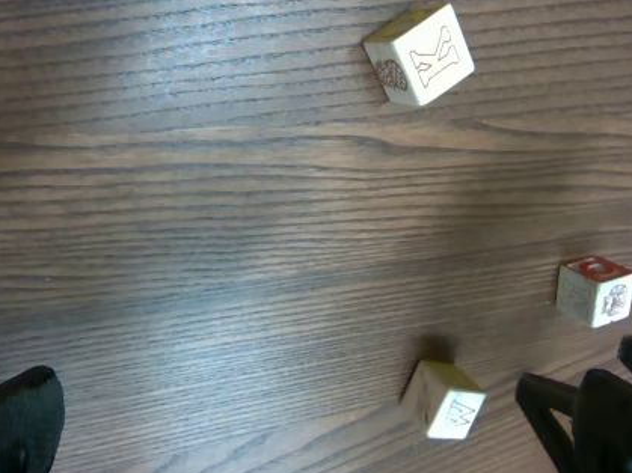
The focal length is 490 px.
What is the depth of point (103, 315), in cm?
21.3
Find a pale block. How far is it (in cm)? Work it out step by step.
Location: (418, 50)
Edges: (377, 77), (462, 34)
Size in pixels = sqrt((462 - 377)^2 + (77 - 34)^2) = 95 px
True size ≈ 3.9 cm
Depth = focal length * true size / size in pixels = 490 * 3.9 / 95 = 20.1 cm
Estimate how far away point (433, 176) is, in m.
0.252
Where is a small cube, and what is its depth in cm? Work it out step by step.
Location: (445, 396)
Edges: (425, 434), (458, 369)
Size in pixels = sqrt((458 - 425)^2 + (434 - 369)^2) = 73 px
True size ≈ 4.0 cm
Depth = focal length * true size / size in pixels = 490 * 4.0 / 73 = 26.8 cm
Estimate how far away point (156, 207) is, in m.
0.207
